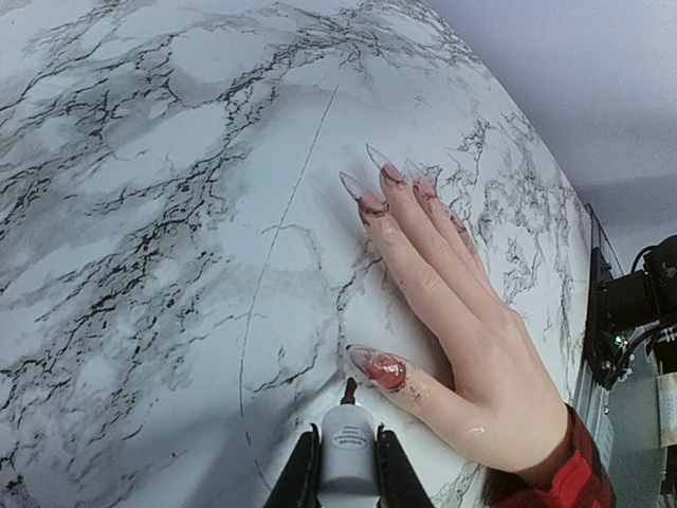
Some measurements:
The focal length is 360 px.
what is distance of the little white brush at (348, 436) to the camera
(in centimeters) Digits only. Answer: 8.4
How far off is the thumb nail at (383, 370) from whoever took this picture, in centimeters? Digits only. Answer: 12.3
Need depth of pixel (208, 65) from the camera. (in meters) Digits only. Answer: 0.152
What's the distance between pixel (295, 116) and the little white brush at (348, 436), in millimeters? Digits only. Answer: 149
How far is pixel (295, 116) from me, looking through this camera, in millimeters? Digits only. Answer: 171
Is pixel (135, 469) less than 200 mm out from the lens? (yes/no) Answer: Yes.
